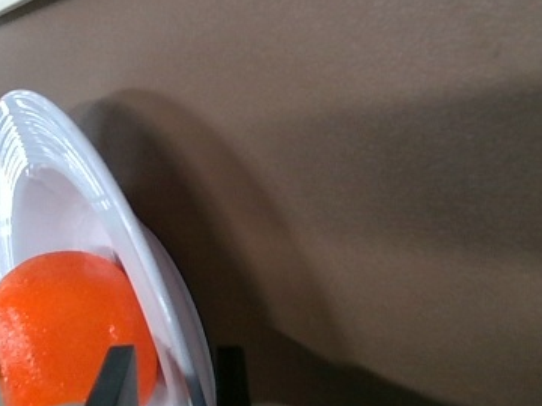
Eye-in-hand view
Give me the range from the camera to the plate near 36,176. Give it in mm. Close to 238 millimeters.
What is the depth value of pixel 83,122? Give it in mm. Somewhere near 250 millimeters.
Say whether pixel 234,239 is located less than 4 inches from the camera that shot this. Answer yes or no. no
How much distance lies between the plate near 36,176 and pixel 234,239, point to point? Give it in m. It's about 0.108 meters.
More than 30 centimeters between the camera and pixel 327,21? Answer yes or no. no
